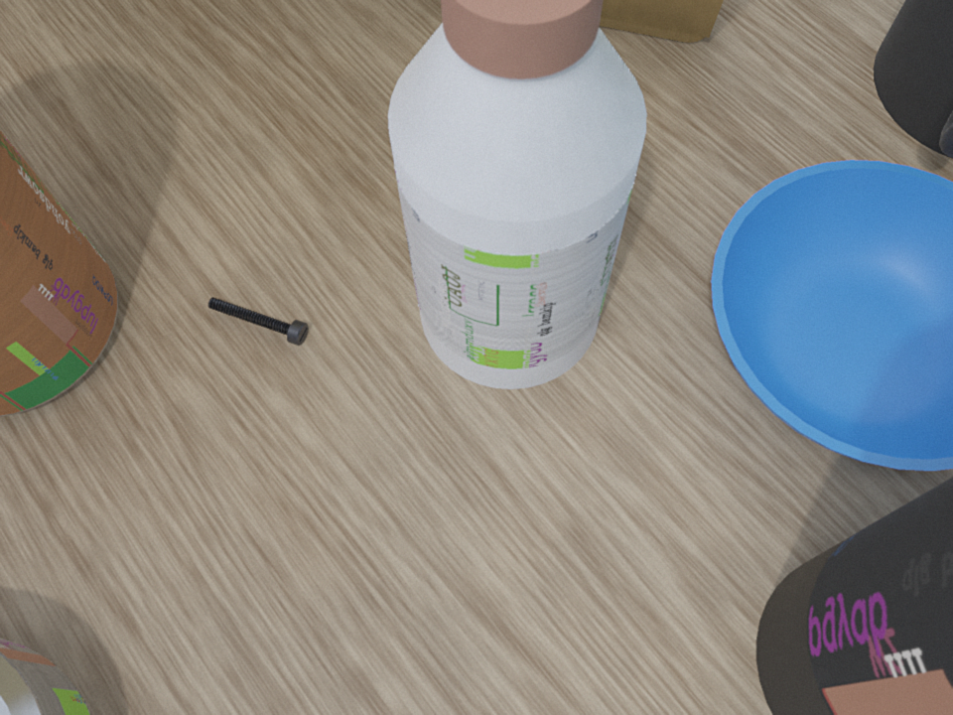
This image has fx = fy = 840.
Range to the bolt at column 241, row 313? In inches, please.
10.3
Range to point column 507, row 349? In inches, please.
9.0
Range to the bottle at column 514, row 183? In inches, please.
6.6
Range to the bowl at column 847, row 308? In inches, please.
10.2
